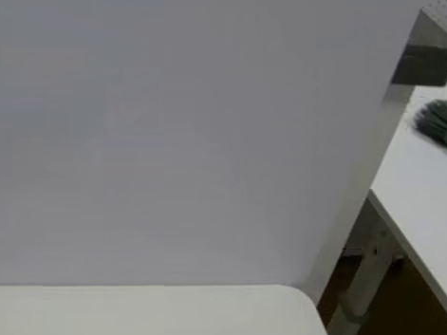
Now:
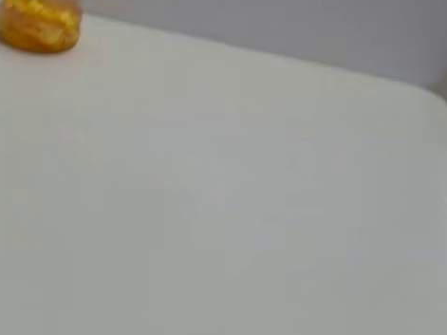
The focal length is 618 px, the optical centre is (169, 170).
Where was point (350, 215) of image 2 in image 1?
out of view
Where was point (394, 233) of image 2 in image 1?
out of view
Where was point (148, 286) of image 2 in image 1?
out of view
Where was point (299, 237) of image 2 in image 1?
out of view
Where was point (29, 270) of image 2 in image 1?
out of view
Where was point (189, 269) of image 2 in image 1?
out of view
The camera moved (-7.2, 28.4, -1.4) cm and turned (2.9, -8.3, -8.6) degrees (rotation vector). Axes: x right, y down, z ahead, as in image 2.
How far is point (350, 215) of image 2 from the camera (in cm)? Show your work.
Same point in image 1: out of view, so can't triangulate
Depth by eye ≈ 42.4 cm
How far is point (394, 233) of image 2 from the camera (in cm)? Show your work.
Same point in image 1: out of view, so can't triangulate
Depth by eye ≈ 41.5 cm
